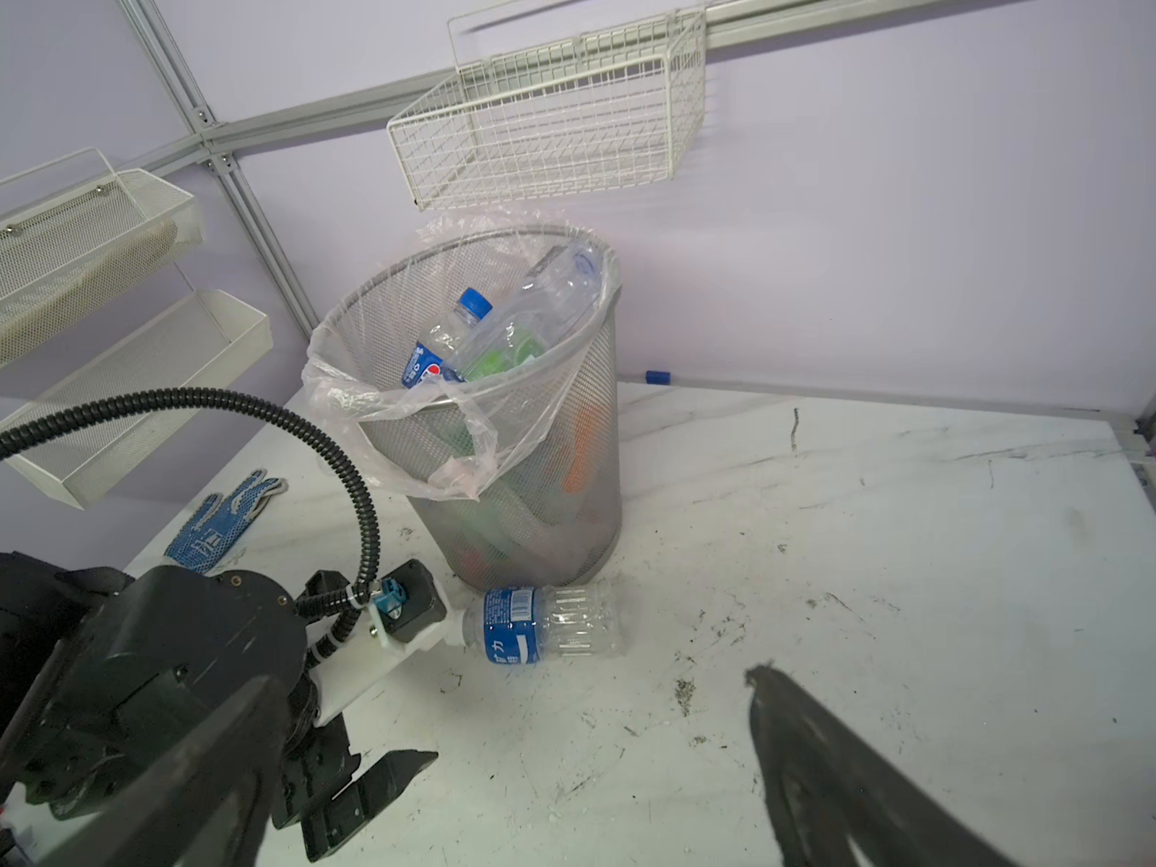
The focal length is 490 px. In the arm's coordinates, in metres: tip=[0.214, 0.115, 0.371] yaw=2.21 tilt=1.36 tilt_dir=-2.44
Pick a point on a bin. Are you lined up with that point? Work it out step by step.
Bin: at (538, 526)
Spot straight below the gripper: below the picture
Error right in the picture ~ -0.030 m
Error up in the picture ~ 0.229 m
Picture right, in the arm's axes = (cos(yaw), sin(yaw)) = (cos(2.21), sin(2.21)) = (-0.597, 0.803)
Picture up, in the arm's axes = (-sin(yaw), cos(yaw)) = (-0.803, -0.597)
Move = error right * picture right + error up * picture up = -0.030 * (-0.597, 0.803) + 0.229 * (-0.803, -0.597) = (-0.166, -0.161) m
Target = tip + move = (0.214, 0.115) + (-0.166, -0.161) = (0.048, -0.046) m
Distance to move = sqrt((-0.166)**2 + (-0.161)**2) = 0.231 m
Lined up (within 0.02 m)? 0.231 >= 0.02, so no
